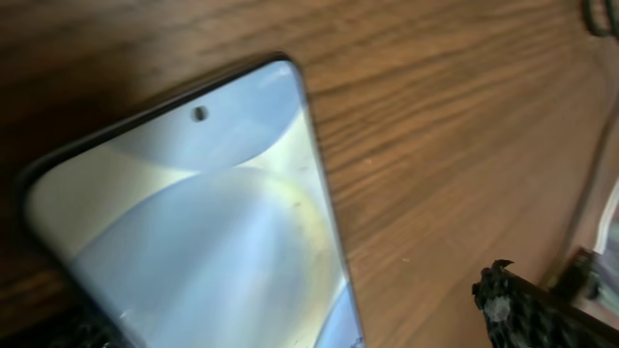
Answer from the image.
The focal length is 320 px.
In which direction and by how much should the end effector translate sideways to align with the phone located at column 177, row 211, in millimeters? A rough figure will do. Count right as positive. -37
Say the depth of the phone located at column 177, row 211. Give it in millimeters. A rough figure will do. 89
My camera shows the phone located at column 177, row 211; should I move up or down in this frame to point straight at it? up
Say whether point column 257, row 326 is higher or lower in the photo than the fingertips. lower
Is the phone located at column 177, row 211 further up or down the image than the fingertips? up
